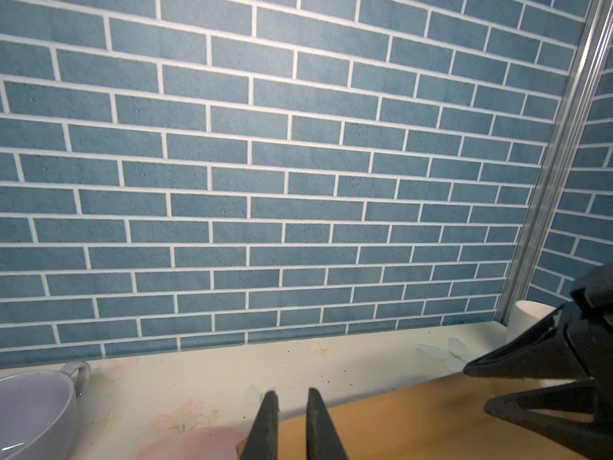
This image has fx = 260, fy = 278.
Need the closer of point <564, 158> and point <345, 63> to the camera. point <345, 63>
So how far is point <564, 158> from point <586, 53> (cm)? 17.8 centimetres
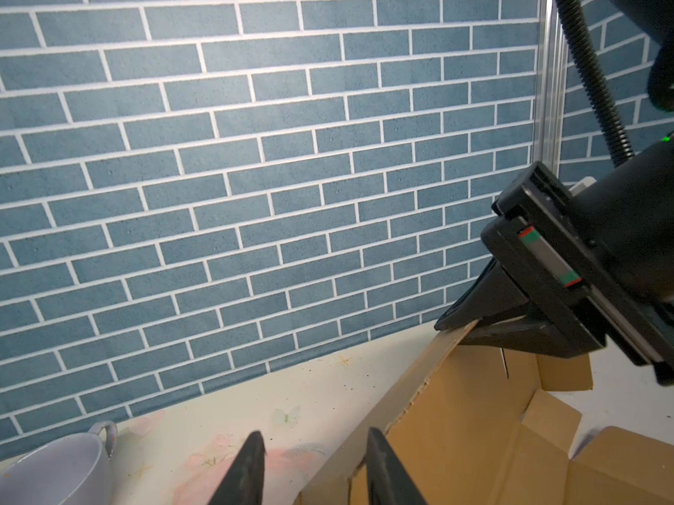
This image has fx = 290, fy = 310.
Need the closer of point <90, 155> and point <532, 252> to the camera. point <532, 252>
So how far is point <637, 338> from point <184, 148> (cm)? 50.0 centimetres
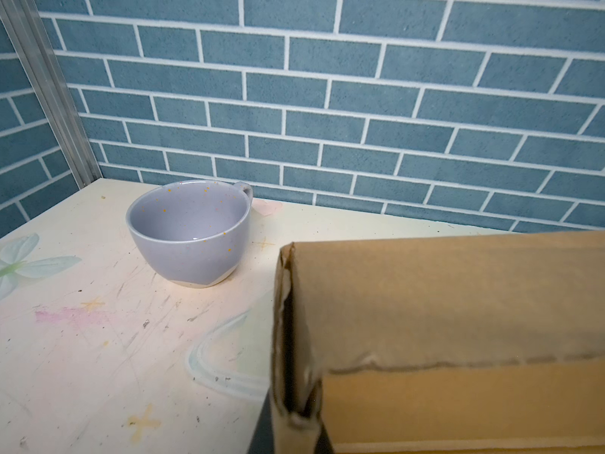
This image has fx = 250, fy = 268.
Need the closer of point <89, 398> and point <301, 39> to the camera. point <89, 398>
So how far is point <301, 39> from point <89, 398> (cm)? 43.0 centimetres
